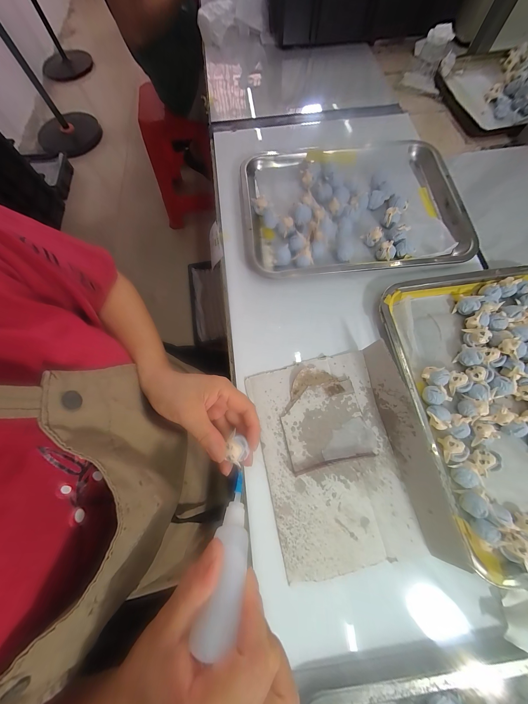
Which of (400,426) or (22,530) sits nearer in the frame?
(22,530)

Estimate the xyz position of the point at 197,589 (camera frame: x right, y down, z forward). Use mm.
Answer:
(-42, 149, 148)

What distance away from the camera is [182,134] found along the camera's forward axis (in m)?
0.997

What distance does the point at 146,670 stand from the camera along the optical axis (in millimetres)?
140

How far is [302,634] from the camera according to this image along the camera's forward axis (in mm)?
247

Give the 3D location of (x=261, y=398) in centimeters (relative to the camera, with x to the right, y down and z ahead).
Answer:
(-0.3, 6.1, 30.8)

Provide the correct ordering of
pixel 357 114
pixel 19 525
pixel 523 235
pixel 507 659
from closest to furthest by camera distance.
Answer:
1. pixel 19 525
2. pixel 507 659
3. pixel 523 235
4. pixel 357 114

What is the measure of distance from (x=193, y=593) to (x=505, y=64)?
1.058 m

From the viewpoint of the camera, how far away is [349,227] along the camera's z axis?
37.6 centimetres

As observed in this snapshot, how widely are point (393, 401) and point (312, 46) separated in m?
1.061

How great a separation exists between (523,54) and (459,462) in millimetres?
908

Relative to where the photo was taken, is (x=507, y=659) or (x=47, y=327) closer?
(x=47, y=327)

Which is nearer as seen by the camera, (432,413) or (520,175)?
(432,413)

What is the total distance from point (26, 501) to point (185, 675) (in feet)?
0.476

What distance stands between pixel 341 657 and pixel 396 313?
392 millimetres

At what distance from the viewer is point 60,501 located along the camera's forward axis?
0.173 m

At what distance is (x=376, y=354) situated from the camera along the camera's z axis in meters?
0.297

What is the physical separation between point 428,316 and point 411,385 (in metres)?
0.123

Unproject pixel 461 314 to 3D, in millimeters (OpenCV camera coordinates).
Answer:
(286, -55, 340)

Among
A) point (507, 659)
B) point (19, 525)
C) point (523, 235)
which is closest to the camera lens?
point (19, 525)

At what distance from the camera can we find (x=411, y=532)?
259 millimetres

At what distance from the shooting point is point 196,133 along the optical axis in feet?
3.036

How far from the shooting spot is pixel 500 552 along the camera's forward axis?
0.246 m
